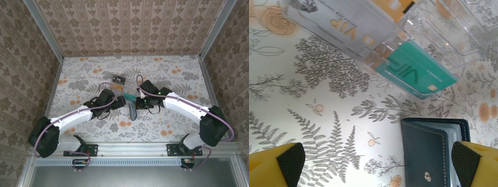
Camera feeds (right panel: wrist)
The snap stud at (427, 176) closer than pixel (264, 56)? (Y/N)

N

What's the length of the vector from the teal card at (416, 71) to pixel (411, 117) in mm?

67 mm

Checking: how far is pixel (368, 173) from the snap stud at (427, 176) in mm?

66 mm

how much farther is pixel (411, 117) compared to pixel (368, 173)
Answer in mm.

35 mm

